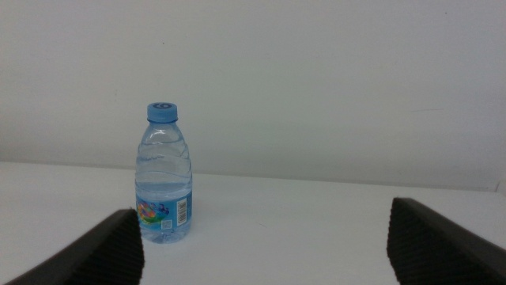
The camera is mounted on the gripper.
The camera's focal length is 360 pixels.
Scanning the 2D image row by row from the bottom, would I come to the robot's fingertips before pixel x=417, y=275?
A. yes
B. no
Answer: B
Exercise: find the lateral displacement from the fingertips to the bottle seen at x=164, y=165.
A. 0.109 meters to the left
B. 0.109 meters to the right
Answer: A
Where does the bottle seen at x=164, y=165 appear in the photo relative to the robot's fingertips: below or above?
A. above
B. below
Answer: A
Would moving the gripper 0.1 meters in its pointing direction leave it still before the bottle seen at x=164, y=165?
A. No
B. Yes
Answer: B
